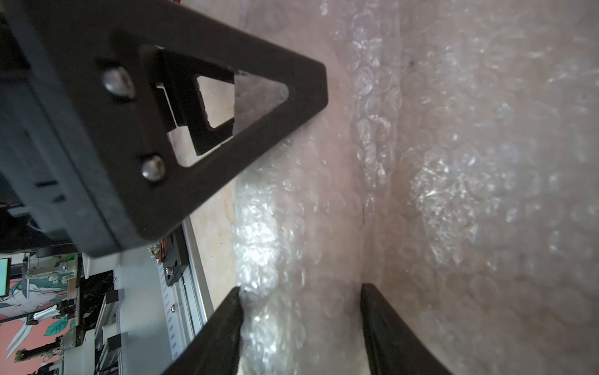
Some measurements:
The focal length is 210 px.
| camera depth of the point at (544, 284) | 7.5 cm. |
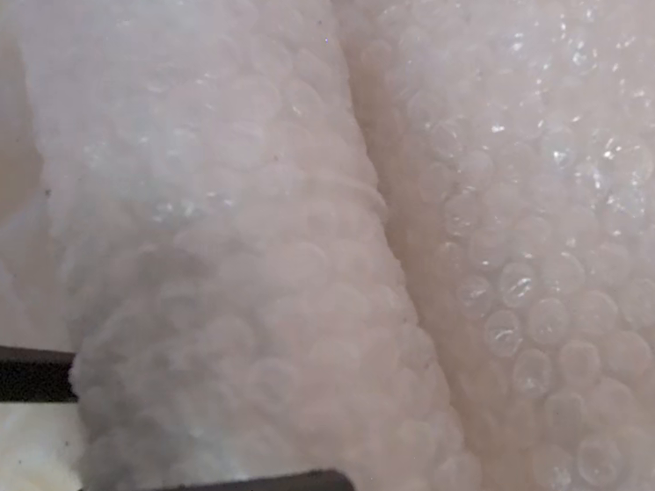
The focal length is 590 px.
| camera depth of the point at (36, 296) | 23.4 cm. |
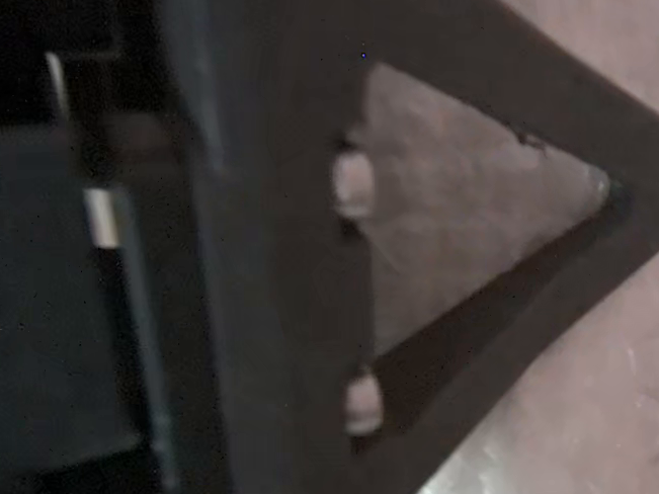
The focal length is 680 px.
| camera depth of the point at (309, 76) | 6.7 cm. |
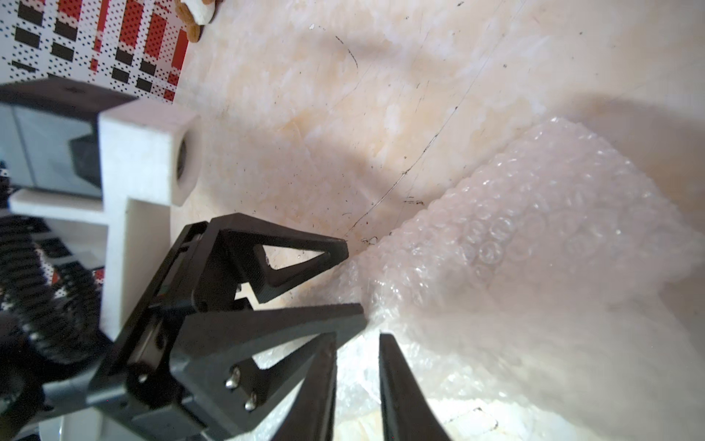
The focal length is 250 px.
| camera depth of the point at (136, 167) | 8.3 cm. |
